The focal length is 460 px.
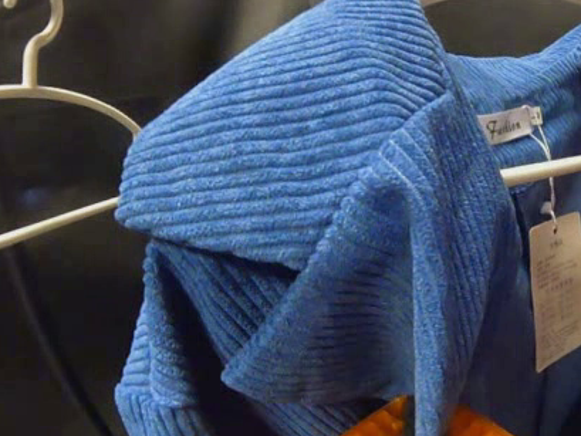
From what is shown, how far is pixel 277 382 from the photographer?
105 mm

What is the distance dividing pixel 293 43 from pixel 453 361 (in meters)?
0.090

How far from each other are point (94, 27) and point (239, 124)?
612 mm

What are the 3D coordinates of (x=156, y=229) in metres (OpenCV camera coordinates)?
(-0.030, 0.003, 0.097)

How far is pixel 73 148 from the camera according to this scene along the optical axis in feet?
1.796

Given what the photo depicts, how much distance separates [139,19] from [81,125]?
0.712 feet

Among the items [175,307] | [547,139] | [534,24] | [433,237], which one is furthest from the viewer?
[534,24]

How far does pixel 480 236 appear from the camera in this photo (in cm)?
9.5

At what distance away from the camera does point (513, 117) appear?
0.160 meters

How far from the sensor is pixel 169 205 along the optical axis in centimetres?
9.6

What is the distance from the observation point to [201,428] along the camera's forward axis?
0.111 metres

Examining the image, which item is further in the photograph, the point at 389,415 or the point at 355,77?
the point at 389,415

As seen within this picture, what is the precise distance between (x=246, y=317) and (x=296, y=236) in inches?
1.12

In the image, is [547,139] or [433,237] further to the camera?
[547,139]

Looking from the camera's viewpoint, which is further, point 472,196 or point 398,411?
point 398,411

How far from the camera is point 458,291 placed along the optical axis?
0.093 m

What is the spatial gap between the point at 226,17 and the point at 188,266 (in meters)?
0.784

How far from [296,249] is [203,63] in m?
0.717

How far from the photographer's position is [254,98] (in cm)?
9.6

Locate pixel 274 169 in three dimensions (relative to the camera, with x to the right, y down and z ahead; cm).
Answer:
(-0.3, -1.1, 9.2)

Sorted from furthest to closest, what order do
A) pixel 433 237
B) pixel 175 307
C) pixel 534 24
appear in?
1. pixel 534 24
2. pixel 175 307
3. pixel 433 237

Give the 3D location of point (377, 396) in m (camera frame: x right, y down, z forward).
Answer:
(0.021, 0.058, 0.118)

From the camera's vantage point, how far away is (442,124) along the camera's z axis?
90 mm
